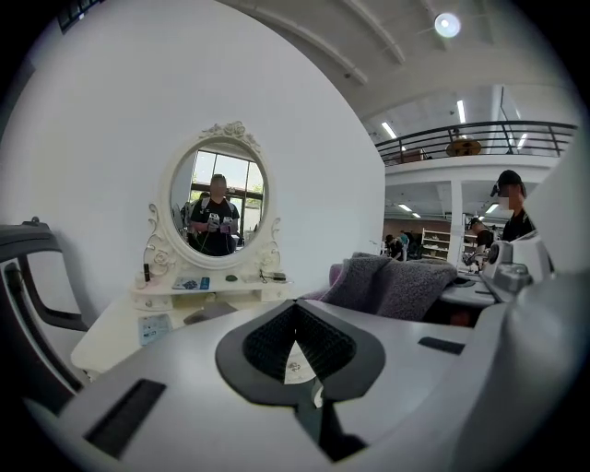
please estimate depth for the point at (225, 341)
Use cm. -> 5.2cm
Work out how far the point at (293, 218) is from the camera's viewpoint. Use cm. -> 78.1cm
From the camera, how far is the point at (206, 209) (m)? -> 0.582m
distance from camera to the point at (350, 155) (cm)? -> 105.3cm
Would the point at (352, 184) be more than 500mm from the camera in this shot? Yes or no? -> yes
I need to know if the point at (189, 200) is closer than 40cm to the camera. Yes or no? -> no
